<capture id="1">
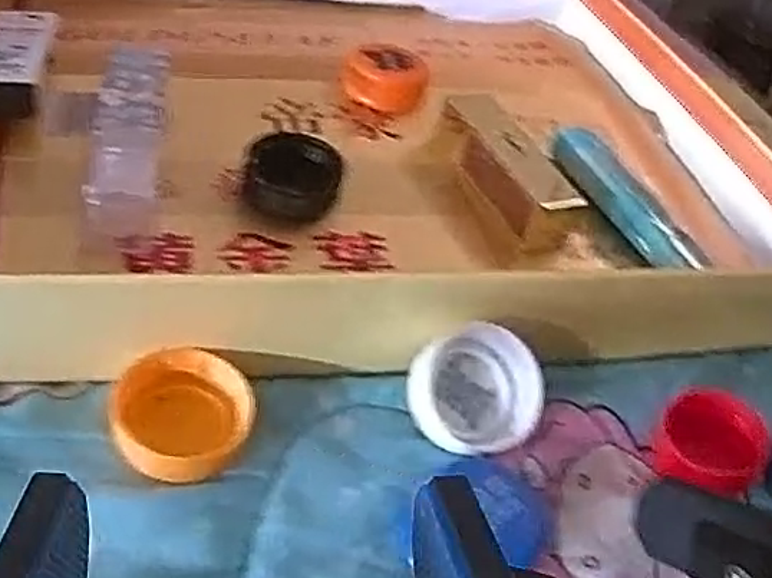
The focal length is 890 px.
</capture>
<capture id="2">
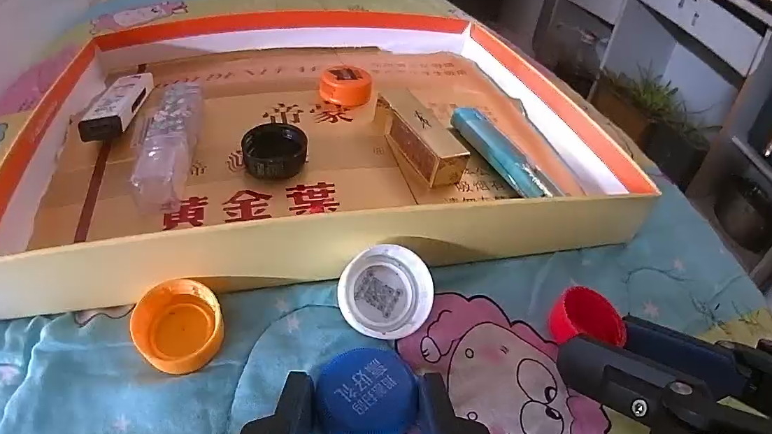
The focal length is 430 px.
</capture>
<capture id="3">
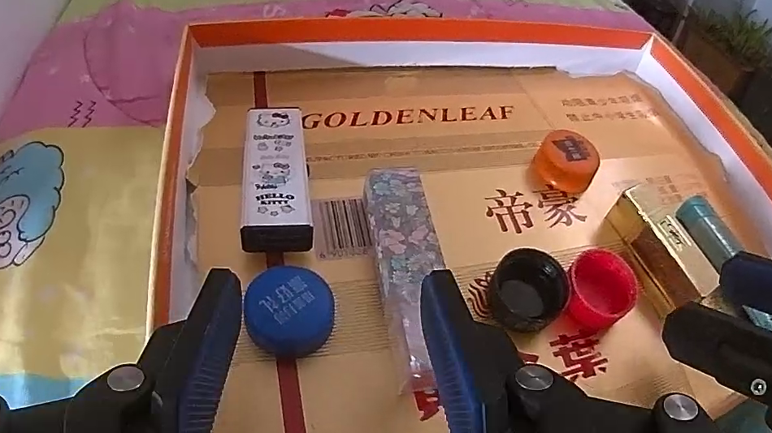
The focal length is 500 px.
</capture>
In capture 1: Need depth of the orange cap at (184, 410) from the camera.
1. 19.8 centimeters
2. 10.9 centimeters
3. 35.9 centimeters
1
